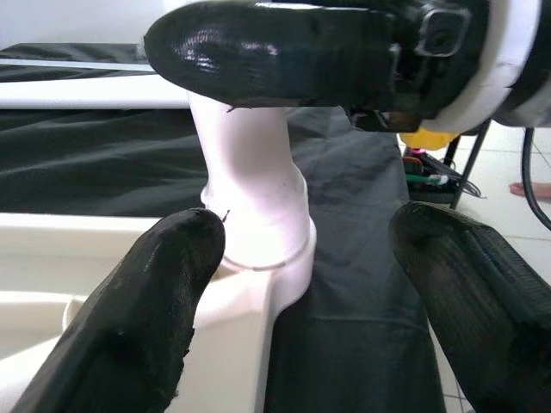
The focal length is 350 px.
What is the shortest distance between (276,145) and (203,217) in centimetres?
8.8

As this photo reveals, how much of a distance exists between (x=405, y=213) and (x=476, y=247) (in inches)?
1.11

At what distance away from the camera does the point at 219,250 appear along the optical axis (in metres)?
0.098

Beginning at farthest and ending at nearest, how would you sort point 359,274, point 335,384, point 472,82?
1. point 359,274
2. point 335,384
3. point 472,82

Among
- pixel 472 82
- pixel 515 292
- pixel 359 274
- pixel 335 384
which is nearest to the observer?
pixel 515 292

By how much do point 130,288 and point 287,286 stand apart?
0.497 feet

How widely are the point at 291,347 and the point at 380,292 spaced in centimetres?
6.8

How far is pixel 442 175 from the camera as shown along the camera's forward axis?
3.348 feet

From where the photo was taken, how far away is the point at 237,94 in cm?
9.3

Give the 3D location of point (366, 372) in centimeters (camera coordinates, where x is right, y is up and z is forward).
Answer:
(4.4, -8.9, 18.2)

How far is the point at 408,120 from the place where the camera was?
4.64 inches

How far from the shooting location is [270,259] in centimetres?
19.7

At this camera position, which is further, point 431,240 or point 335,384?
point 335,384

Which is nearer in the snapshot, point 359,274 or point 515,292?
point 515,292

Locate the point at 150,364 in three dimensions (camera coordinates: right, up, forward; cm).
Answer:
(-2.3, -2.8, 6.1)

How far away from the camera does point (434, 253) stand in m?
0.079

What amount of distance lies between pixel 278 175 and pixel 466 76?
10.4 cm

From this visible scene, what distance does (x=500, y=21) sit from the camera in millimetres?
90

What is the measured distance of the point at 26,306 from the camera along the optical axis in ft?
0.574

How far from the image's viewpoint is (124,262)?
2.72 inches

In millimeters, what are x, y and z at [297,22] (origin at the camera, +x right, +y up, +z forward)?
(4, 42, 81)

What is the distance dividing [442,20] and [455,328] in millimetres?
72
